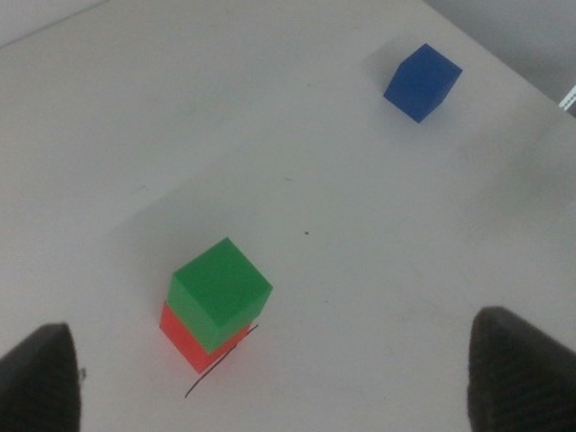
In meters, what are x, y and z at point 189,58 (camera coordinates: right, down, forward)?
(-0.106, -0.170, 0.689)

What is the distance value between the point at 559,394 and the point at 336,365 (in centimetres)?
45.5

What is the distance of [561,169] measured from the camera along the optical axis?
70.8 centimetres

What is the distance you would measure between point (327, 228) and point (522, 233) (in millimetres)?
199

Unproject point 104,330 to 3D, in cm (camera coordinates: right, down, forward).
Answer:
(-14.6, 9.1, 51.0)

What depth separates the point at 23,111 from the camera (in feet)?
1.994

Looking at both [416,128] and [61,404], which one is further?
[416,128]

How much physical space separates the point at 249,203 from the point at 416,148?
0.199 meters

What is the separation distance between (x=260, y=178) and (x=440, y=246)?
7.21 inches

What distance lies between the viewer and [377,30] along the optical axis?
0.781 meters

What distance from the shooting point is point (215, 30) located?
2.369 feet

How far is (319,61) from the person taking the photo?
73.0 cm

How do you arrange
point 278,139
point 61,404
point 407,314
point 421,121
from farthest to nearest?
1. point 421,121
2. point 278,139
3. point 407,314
4. point 61,404

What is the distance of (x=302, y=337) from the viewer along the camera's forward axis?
54.1cm

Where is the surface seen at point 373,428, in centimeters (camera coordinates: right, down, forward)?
(6.6, 16.6, 51.0)

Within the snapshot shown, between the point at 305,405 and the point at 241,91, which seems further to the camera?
the point at 241,91

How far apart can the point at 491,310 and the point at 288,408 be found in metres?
0.413

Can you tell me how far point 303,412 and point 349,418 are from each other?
3.6 centimetres

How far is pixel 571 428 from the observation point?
0.086 metres

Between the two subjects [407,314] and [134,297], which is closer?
[134,297]

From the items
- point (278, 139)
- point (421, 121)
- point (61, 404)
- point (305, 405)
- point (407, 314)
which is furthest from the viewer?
point (421, 121)

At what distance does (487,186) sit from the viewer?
67.5cm

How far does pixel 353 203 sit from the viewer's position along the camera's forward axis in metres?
0.628
